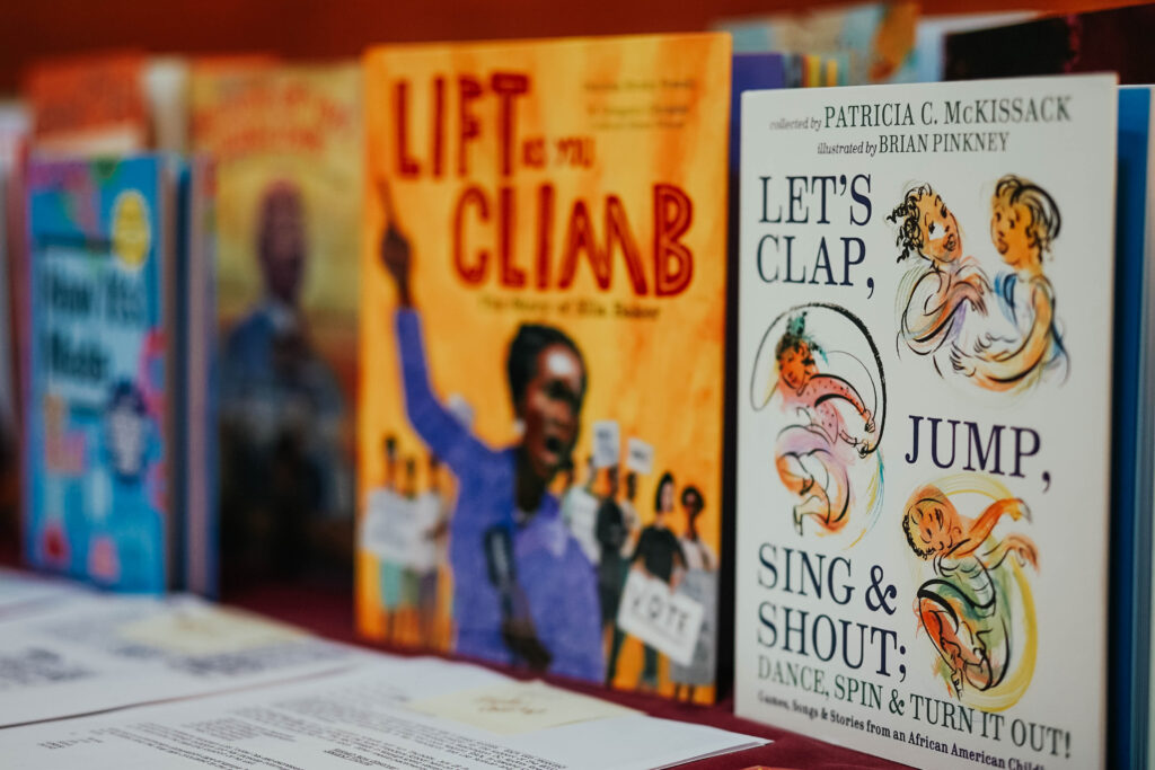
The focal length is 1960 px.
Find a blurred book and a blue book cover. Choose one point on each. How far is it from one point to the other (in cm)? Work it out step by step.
Blurred book: pixel (287, 306), depth ≈ 105.0 cm
Blue book cover: pixel (97, 372), depth ≈ 99.3 cm
Difference in the image plane ≈ 9.5 cm
Depth difference = 105.0 − 99.3 = 5.7 cm
Total distance = √(difference in the image plane² + depth difference²) = √(9.5² + 5.7²) = 11.1 cm
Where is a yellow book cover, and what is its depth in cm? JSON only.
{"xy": [545, 356], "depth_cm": 85.4}
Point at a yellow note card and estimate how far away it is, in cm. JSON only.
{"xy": [518, 707], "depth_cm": 80.8}
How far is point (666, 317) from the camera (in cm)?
81.8
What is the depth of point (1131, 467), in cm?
71.2
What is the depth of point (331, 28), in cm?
123.4
